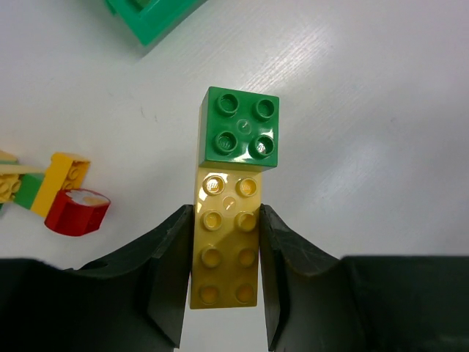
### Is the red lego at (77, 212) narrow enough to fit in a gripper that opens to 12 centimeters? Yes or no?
yes

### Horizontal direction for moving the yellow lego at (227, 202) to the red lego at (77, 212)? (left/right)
left

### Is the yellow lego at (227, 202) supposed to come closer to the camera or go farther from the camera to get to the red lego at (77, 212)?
farther

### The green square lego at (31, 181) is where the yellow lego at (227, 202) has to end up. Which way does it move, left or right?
left

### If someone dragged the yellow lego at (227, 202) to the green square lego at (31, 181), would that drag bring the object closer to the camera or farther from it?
farther

